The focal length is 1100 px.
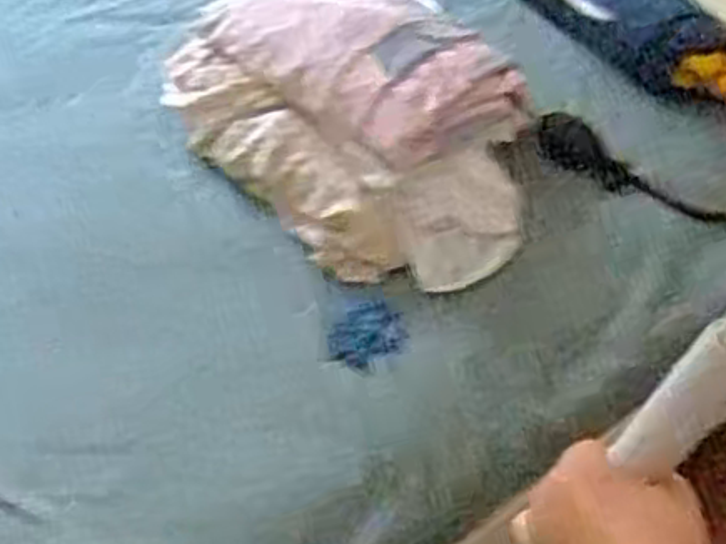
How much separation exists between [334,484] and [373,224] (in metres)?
0.21

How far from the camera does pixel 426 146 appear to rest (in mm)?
908

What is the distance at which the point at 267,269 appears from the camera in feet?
2.99

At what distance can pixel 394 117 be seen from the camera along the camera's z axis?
0.89 m

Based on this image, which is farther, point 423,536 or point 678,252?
point 678,252

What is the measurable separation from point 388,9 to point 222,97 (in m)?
0.17

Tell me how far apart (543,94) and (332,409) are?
13.38 inches

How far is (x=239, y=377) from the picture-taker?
2.825 feet

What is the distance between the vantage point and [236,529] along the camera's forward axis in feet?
2.60

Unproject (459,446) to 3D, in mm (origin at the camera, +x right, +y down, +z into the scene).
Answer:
(75, 132, 838)

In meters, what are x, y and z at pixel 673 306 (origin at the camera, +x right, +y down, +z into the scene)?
(0.252, 0.027, 0.878)

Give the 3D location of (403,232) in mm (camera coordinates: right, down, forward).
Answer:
(34, -33, 898)

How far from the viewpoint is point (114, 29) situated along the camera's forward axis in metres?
1.14

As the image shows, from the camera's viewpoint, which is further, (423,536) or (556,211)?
(556,211)

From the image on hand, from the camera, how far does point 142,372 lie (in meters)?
0.87

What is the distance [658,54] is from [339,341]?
40.0 cm

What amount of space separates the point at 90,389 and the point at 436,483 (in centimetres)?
27.6

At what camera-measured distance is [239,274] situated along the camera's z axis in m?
0.91

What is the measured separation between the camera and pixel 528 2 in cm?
103.4

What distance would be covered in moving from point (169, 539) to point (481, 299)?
0.999 feet
